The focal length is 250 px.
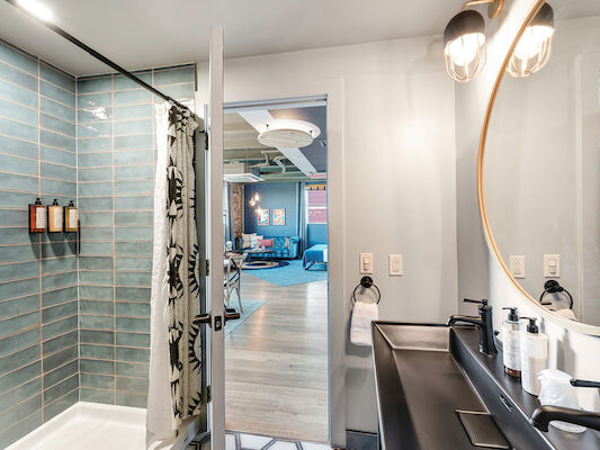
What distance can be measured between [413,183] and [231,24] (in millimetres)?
1394

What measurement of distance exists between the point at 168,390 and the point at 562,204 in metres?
2.10

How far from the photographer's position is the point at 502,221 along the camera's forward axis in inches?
39.7

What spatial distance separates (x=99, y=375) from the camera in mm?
1972

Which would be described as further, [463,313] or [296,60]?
[296,60]

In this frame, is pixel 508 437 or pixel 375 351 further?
pixel 375 351

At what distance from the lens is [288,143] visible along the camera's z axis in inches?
137

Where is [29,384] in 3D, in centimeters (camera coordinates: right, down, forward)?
(-173, 103, 171)

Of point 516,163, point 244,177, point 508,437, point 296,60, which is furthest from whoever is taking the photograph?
point 244,177

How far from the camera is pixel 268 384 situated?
229 centimetres

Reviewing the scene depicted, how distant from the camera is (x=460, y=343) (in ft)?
3.46

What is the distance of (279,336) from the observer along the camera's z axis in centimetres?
318

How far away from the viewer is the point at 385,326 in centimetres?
130

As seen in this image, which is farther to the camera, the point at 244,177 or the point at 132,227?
the point at 244,177

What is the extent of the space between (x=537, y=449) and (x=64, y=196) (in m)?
2.74

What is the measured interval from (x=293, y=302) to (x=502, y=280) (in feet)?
12.3

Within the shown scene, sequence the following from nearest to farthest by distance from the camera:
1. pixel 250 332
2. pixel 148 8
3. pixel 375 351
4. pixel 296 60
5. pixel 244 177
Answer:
pixel 375 351, pixel 148 8, pixel 296 60, pixel 250 332, pixel 244 177

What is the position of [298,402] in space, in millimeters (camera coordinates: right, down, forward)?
(0, 1442, 2042)

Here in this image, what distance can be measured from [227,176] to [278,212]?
3.49 metres

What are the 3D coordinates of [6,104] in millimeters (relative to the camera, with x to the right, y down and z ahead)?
(-1770, -733, 1611)

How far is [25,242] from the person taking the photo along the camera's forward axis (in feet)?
5.57

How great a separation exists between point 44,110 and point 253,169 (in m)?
5.25

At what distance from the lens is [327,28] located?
4.70ft
